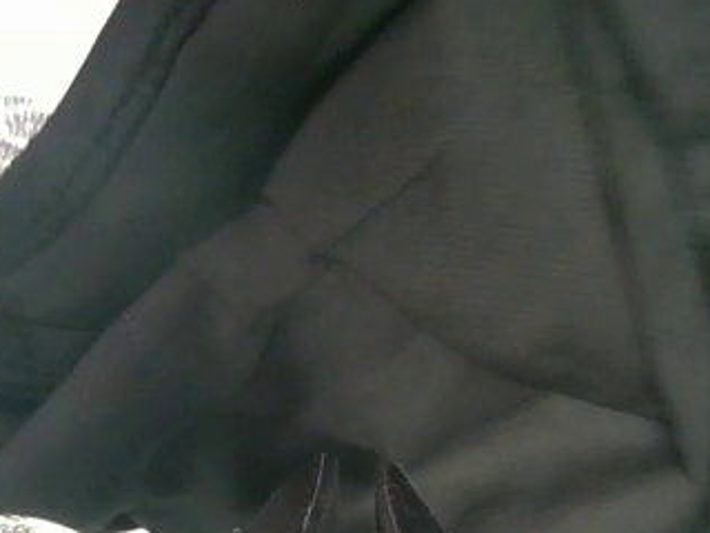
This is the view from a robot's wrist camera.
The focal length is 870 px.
Which of these is closer to the viewer: the surface at <249, 447> or the surface at <16, 1>?

The surface at <16, 1>

From the camera, how far is the surface at <484, 105>? A rough figure will do.

0.14 metres

Find the distance between the surface at <673, 263> and the camera. A rough figure will do.

0.15 metres

